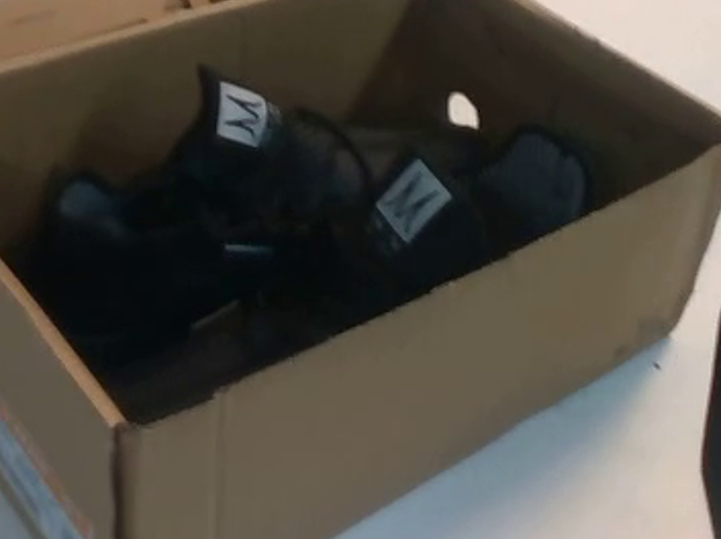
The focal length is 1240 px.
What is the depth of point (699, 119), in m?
0.56
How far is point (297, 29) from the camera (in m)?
0.64
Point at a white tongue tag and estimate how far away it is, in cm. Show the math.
Location: (244, 111)
Opposite edges: (233, 142), (248, 91)
Size in pixels = √((248 − 233)² + (142 − 91)²) = 53 px
Actual size ≈ 2.4 cm
Depth = focal length × actual size ÷ size in pixels = 1240 × 2.4 ÷ 53 = 56.2 cm
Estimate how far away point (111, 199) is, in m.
0.52
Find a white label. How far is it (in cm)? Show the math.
Location: (417, 197)
Opposite edges: (388, 224), (435, 176)
Size in pixels = √((435 − 388)² + (224 − 176)²) = 67 px
Actual size ≈ 2.9 cm
Depth = focal length × actual size ÷ size in pixels = 1240 × 2.9 ÷ 67 = 53.7 cm
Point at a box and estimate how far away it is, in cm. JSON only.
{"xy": [335, 9], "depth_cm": 65.0}
